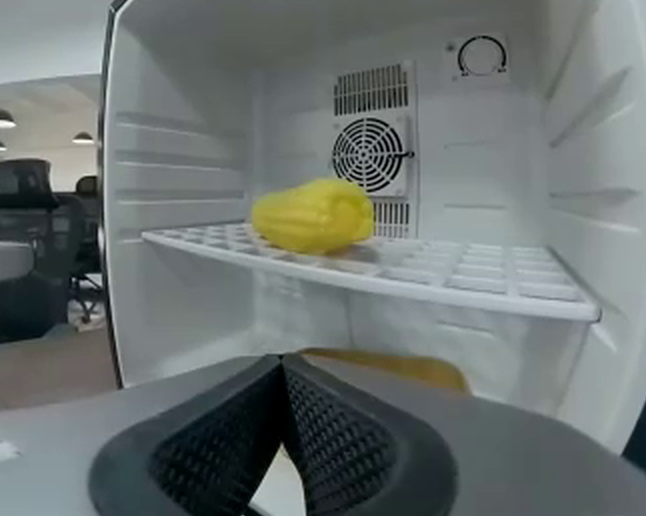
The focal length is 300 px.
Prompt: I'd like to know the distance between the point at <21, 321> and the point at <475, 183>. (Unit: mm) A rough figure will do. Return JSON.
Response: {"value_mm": 1331}

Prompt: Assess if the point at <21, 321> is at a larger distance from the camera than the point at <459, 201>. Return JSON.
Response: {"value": true}

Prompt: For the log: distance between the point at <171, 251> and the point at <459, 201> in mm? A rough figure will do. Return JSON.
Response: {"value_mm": 318}

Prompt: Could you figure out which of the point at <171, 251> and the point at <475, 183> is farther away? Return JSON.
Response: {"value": "point at <171, 251>"}

